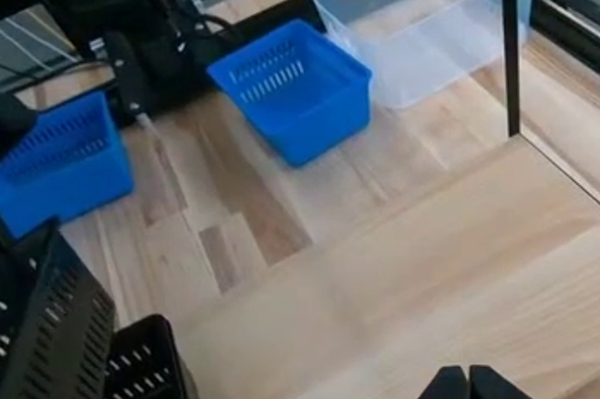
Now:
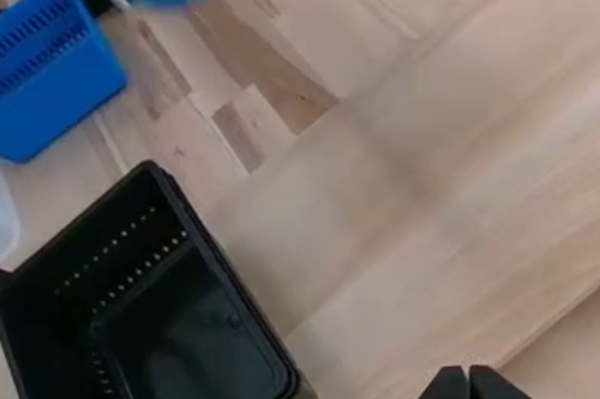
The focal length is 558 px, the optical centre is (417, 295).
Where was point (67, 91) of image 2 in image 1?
[77, 189]
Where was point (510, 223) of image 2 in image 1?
[428, 377]
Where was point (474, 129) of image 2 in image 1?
[413, 291]
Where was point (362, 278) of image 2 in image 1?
out of view
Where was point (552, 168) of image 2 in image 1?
[470, 336]
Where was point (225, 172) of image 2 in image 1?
[200, 284]
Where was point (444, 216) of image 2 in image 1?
[375, 361]
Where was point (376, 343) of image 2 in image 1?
out of view
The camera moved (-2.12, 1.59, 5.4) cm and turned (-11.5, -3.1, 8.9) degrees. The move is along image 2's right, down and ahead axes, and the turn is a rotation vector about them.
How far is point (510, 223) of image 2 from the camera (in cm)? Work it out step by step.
In image 1: (428, 377)
Lens distortion: small
With the camera's turn undone = (428, 377) rotated by (11.5, 3.1, -8.9) degrees = (462, 260)
Disparity in x = 462 - 510 = -48 px
Pixels from centre = 462 - 417 = 45 px
Depth = (focal length × move right - pixels from centre × move ahead) / disparity = (558 × (-2.12) - 45 × 5.4) / (-48) = (-1182.96 - 243) / (-48) = -1425.96 / (-48) = 29.7 cm
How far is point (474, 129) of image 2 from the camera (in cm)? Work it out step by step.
In image 1: (413, 291)
Lens distortion: small
With the camera's turn undone = (413, 291) rotated by (11.5, 3.1, -8.9) degrees = (434, 176)
Disparity in y = 176 - 129 = 47 px
Pixels from centre = 176 - 295 = -119 px
Depth = (focal length × move down - pixels from centre × move ahead) / disparity = (558 × 1.59 - (-119) × 5.4) / 47 = (887.22 - (-642.6)) / 47 = 1529.82 / 47 = 32.5 cm
